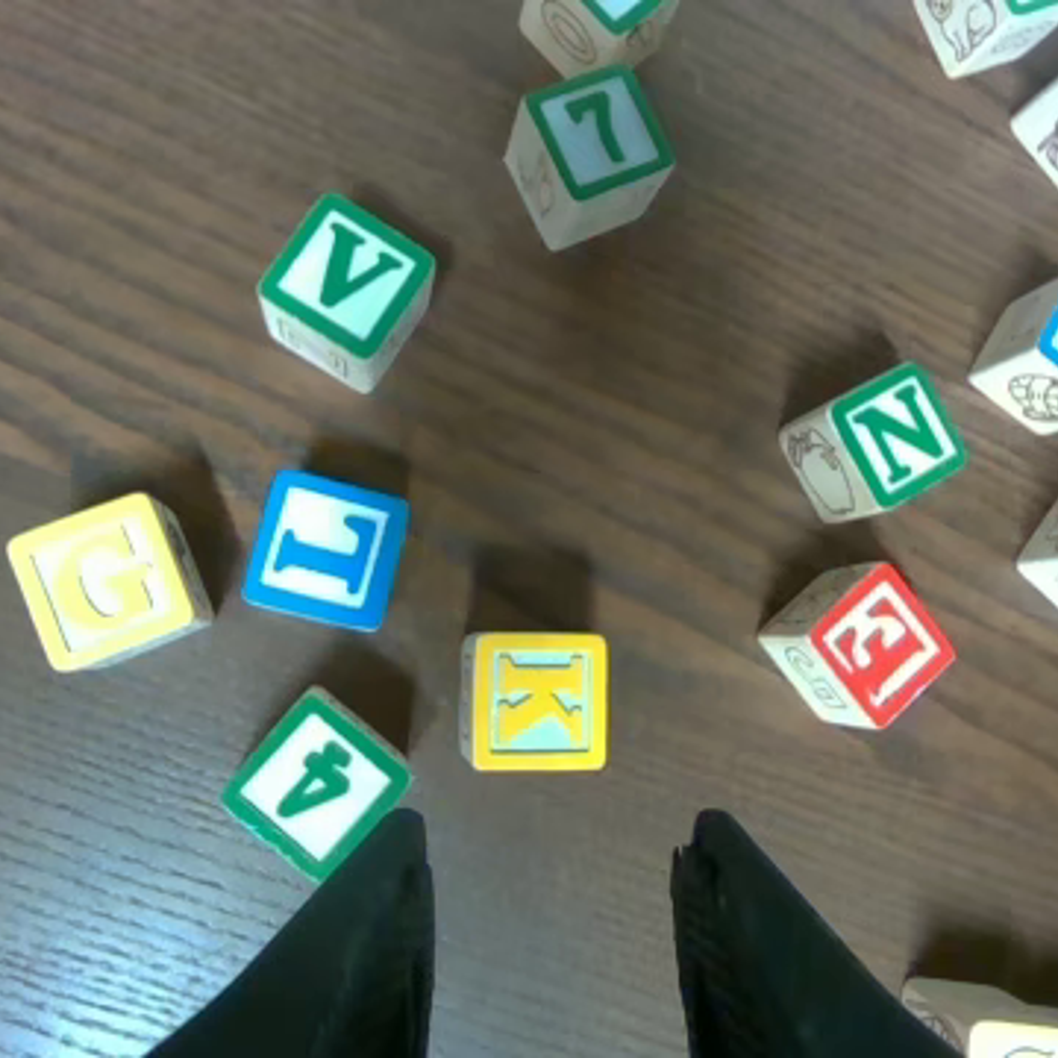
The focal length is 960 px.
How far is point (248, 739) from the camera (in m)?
0.229
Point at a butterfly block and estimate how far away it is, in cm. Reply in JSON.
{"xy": [321, 780], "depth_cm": 20.2}
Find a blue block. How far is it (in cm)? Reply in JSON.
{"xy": [327, 545], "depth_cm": 20.8}
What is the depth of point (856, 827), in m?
0.255
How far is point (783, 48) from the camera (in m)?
0.279
